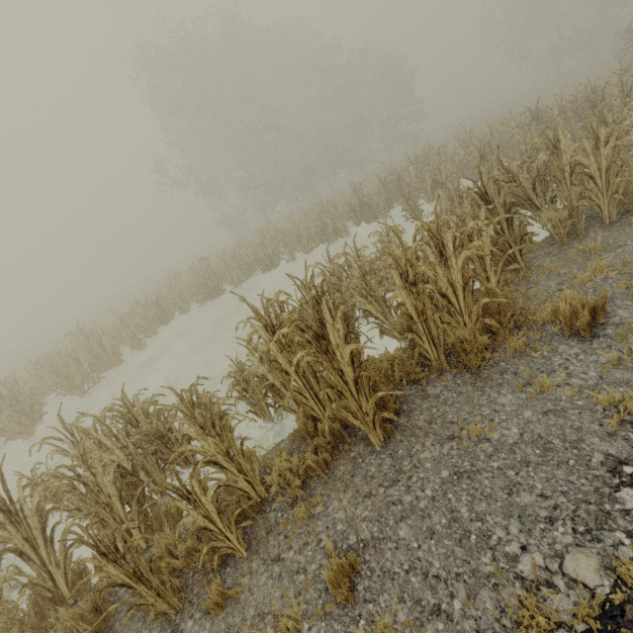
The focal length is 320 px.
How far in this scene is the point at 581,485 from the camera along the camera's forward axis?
7.75ft

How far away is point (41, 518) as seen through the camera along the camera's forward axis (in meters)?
3.95

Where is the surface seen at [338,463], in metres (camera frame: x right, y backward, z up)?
(0.25, -3.51, -1.63)

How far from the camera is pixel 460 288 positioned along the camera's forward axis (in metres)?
3.65

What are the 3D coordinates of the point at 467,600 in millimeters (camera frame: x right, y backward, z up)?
(995, -2088, -1876)

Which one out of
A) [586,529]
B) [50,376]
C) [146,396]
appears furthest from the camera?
[50,376]

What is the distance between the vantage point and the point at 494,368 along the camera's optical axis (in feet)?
12.2

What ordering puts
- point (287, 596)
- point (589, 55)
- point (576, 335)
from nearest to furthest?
point (287, 596), point (576, 335), point (589, 55)

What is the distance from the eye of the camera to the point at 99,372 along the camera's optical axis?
11547 mm

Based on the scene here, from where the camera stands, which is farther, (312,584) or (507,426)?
(507,426)

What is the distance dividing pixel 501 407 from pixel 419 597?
1.85 m

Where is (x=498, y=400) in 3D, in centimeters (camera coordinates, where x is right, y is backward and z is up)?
(191, -331, -87)

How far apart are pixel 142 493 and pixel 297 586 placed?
2946 millimetres

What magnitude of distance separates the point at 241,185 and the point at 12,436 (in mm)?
23610

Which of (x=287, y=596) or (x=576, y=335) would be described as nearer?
(x=287, y=596)

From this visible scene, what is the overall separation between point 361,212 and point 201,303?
29.5 ft

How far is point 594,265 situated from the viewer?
4.34m

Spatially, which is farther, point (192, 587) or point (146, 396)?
point (146, 396)

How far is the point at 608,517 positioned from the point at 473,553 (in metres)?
0.92

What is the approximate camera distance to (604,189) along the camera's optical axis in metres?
5.12

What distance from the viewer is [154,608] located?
109 inches
